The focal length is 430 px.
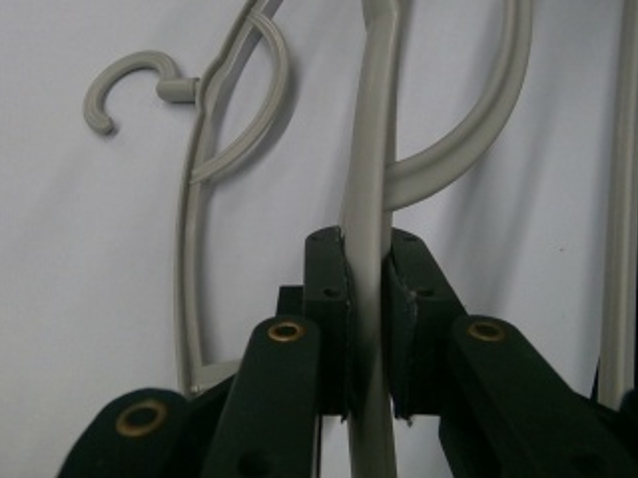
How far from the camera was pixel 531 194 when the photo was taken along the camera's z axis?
0.648 feet

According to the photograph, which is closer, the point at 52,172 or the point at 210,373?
the point at 210,373

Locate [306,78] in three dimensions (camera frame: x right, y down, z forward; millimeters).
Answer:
(-7, -92, 247)

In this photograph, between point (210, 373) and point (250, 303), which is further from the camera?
point (250, 303)

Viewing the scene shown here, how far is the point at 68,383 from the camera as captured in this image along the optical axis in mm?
202

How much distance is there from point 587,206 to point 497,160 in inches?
1.71

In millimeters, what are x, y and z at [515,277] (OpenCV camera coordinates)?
(84, 17, 185)

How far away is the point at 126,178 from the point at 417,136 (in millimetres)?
162

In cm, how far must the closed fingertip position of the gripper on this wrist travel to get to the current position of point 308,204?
10.6

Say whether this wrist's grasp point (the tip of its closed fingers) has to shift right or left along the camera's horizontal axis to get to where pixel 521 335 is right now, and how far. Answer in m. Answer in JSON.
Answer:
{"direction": "right", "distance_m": 0.024}

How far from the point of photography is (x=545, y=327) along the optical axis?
175 mm

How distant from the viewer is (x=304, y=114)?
9.36 inches

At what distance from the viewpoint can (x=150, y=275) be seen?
0.711 ft

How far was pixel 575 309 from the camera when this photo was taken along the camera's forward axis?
176mm

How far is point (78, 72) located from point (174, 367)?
0.696 feet

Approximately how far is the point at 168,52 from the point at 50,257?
146 millimetres

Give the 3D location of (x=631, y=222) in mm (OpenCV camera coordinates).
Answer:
(129, -7, 178)

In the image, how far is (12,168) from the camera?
26.2cm

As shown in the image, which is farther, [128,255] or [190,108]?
[190,108]

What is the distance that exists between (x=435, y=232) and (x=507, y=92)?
0.334 ft

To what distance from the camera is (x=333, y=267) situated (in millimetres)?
89

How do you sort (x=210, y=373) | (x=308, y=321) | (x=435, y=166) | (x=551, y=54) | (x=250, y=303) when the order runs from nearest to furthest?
(x=308, y=321) < (x=435, y=166) < (x=210, y=373) < (x=250, y=303) < (x=551, y=54)

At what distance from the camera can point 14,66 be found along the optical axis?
29.8cm

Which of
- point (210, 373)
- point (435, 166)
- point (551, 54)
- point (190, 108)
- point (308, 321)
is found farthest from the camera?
point (190, 108)

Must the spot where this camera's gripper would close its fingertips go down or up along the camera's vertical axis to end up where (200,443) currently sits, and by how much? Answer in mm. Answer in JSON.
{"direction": "down", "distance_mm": 22}

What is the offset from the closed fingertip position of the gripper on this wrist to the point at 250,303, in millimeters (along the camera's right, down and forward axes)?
(-41, 23, 88)

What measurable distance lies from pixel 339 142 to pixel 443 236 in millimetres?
73
